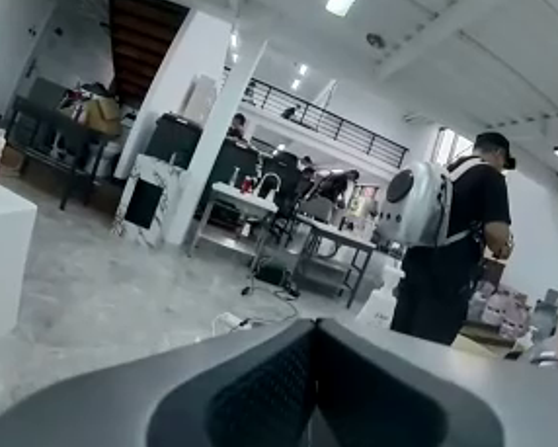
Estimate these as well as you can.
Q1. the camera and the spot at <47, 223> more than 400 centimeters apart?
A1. no

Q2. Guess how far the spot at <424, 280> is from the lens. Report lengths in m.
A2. around 1.335 meters

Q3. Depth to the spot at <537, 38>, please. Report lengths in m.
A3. around 1.495 meters

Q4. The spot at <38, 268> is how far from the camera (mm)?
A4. around 1516 millimeters

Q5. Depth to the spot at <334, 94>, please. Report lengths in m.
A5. around 4.506 meters

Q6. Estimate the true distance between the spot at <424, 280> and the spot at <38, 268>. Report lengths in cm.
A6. around 212.4 centimeters

